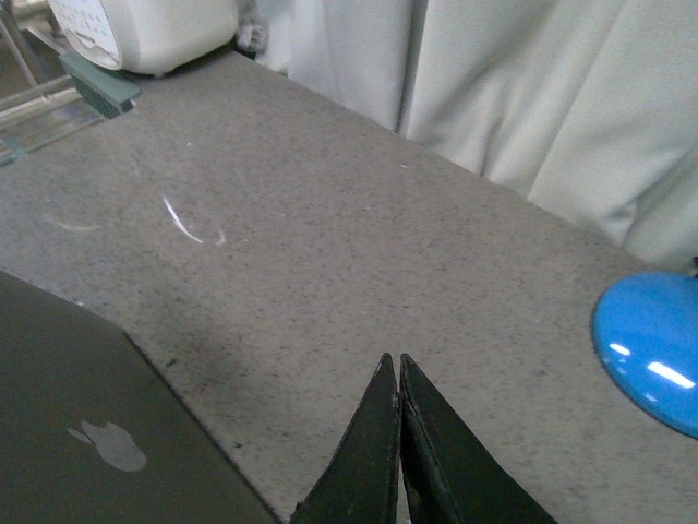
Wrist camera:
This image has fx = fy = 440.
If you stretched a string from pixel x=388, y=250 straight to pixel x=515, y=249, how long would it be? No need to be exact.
118 millimeters
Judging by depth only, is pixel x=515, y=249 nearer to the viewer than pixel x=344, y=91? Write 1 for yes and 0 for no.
1
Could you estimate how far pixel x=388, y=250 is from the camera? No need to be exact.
401 millimeters
